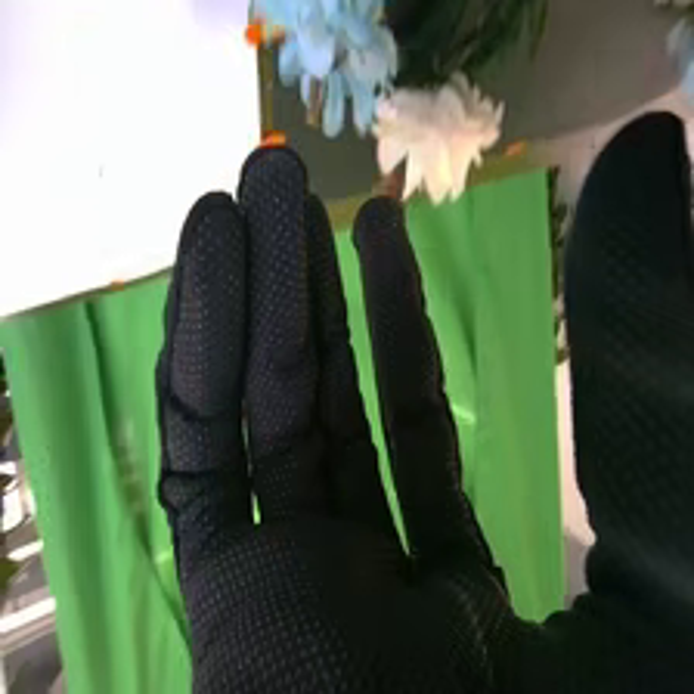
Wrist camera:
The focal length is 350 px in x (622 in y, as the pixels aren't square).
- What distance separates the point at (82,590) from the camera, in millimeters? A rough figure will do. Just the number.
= 1173
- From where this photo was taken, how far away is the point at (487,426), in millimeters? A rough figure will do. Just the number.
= 1419
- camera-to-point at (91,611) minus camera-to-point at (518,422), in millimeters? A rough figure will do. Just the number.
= -272
